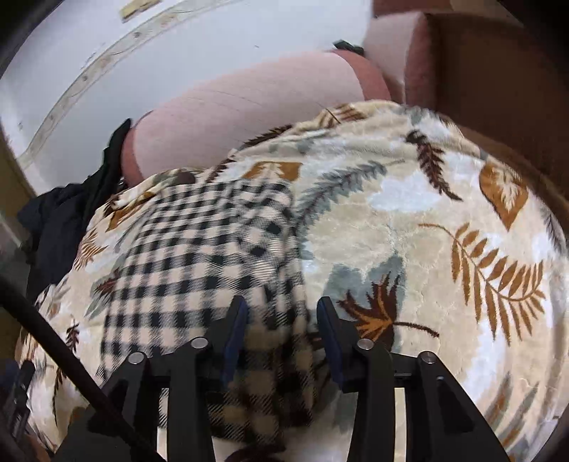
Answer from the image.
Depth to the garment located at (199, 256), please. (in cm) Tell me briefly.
18.2 cm, roughly.

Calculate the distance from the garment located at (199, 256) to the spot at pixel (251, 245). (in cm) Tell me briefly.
About 4.7 cm.

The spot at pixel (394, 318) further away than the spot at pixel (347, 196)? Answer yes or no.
no

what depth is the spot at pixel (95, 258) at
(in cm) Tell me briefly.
Around 36.7 cm.

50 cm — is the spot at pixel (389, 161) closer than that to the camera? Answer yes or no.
yes

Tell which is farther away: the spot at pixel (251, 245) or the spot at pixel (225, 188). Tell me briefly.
The spot at pixel (225, 188) is the farther one.

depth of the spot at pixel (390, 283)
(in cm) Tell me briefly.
About 18.1 cm from the camera.

